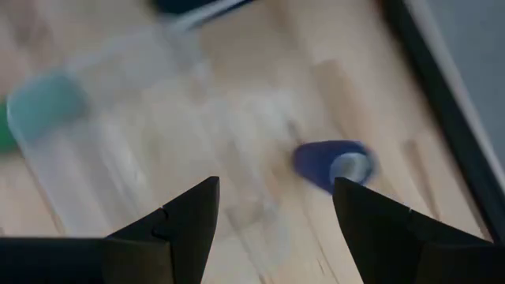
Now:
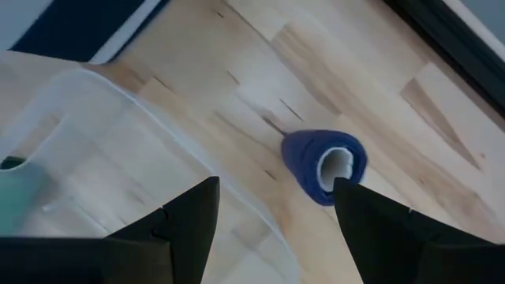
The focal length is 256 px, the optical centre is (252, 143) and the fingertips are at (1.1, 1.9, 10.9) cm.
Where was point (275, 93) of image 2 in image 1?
[304, 108]
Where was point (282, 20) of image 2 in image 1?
[332, 55]
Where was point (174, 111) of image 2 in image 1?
[218, 91]
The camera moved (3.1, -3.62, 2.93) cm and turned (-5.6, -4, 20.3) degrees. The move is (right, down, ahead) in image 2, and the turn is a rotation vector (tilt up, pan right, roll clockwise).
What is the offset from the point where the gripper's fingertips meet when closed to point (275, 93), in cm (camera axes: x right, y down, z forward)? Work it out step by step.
Match in image 1: (304, 108)
Lens distortion: small
Without the rotation = (304, 108) rotated by (5.6, 4, -20.3) degrees = (303, 62)
Disparity in y = 62 - 93 = -31 px
Pixels from centre = 62 - 143 = -81 px
Depth = (focal length * move down - pixels from centre * move ahead) / disparity = (256 * (-3.62) - (-81) * 2.93) / (-31) = (-926.72 - (-237.33)) / (-31) = -689.39 / (-31) = 22.2 cm
Right of the camera = (x - centre x) * depth / focal length = (275 - 252) * 22.2 / 256 = 2.0 cm
Down from the camera = (y - centre y) * depth / focal length = (93 - 143) * 22.2 / 256 = -4.3 cm
Offset = (right, down, depth) - fingertips = (2.0, -4.3, 22.2) - (1.1, 1.9, 10.9) = (0.9, -6.2, 11.3) cm
Between the fingers? no
